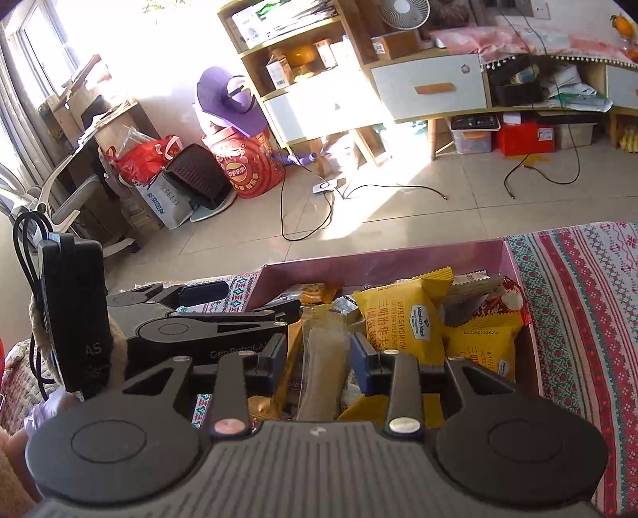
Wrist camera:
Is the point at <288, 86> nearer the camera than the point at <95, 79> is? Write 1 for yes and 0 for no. 1
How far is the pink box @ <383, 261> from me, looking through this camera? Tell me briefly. The depth of the pink box @ <383, 261> is 0.283 meters.
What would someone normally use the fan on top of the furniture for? It is normally used to blow air and keep people cool.
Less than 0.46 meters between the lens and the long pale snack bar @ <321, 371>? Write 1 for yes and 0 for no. 1
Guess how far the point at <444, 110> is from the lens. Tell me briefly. Relative to the camera, the point at <444, 110> sits at a depth of 0.825 meters.
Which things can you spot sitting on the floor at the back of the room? Bags, a red patterned container, storage boxes, cables, a power strip
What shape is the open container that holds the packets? It is a rectangular box with an open top.
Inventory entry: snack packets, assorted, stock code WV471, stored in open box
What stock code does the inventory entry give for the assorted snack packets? The stock code given is WV471.
